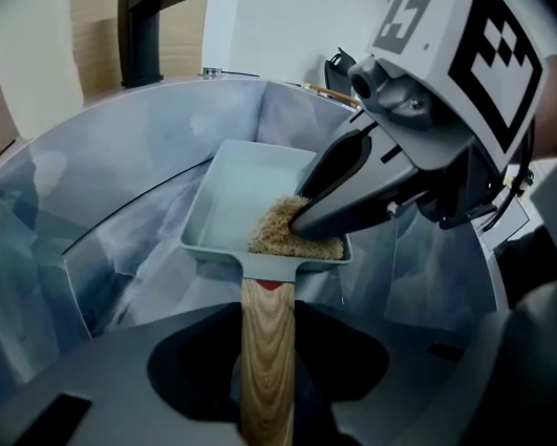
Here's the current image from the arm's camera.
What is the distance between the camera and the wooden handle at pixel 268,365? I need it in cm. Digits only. 7.1
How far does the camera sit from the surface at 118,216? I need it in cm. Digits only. 15.0
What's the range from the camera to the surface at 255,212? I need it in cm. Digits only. 20.3
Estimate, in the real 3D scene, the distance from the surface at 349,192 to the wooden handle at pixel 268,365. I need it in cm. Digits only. 11.2
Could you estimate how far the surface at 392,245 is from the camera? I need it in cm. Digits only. 22.3
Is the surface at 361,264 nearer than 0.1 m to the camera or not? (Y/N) N
